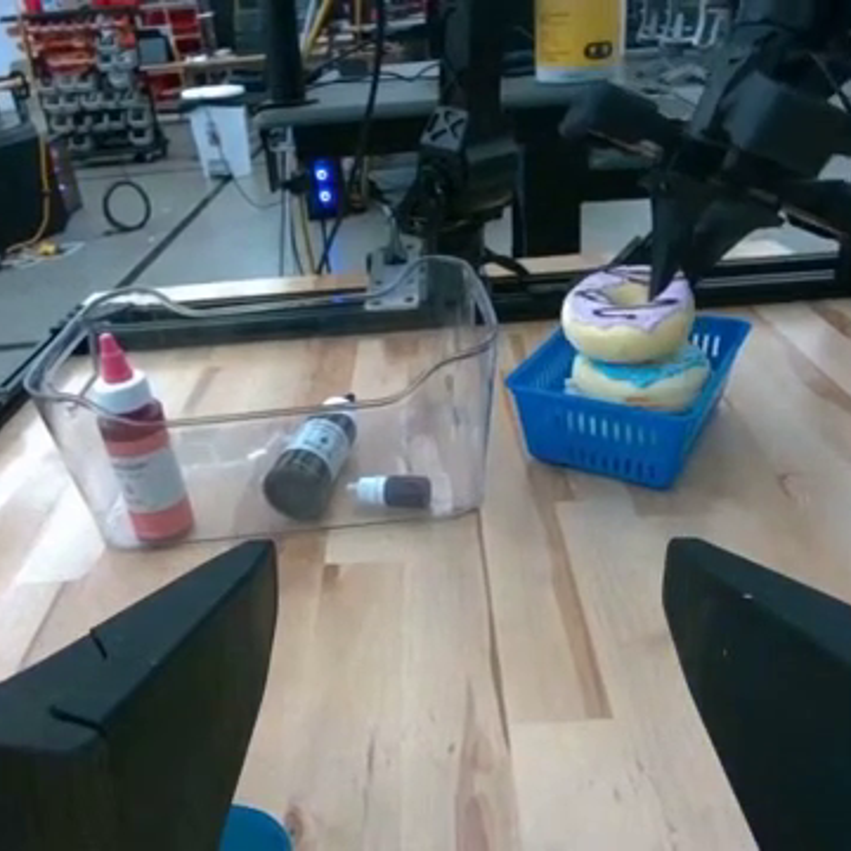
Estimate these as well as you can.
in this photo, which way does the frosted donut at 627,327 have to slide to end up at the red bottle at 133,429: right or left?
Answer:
left
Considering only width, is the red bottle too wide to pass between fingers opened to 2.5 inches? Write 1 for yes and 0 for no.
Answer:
0
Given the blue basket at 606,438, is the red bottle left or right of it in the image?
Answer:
left
